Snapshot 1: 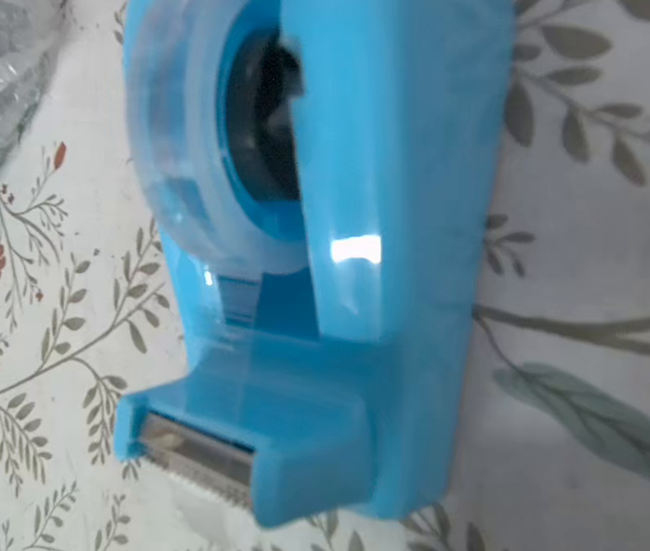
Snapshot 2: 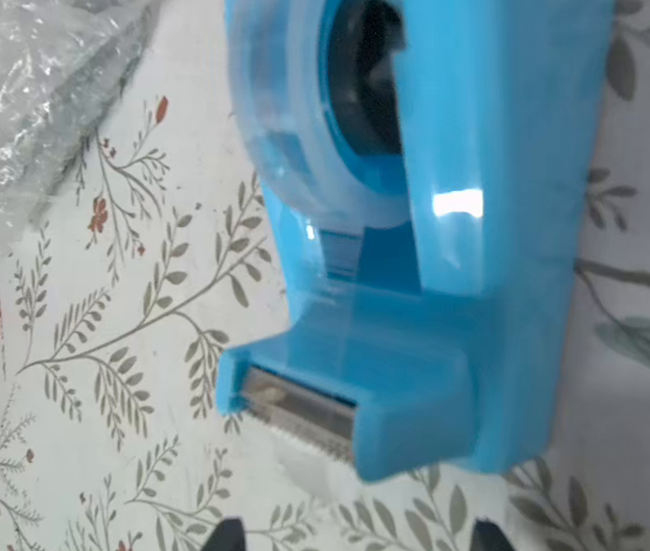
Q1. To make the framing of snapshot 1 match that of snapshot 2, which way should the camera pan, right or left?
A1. left

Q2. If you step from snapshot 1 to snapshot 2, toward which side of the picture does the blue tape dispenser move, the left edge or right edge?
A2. right edge

